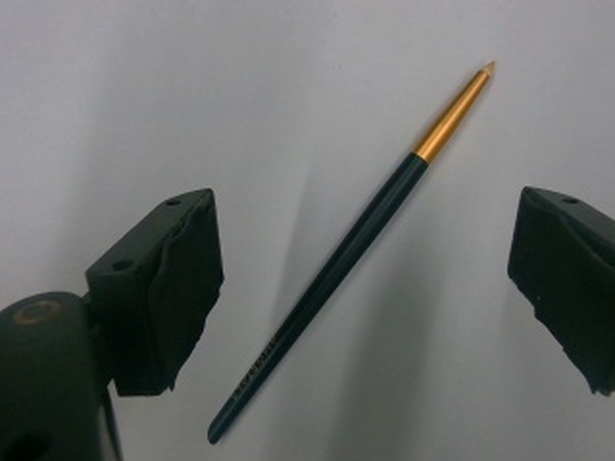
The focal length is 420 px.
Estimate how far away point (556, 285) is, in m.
0.088
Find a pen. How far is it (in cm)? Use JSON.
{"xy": [393, 193], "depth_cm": 13.4}
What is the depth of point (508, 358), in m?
0.138
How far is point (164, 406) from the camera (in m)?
0.135
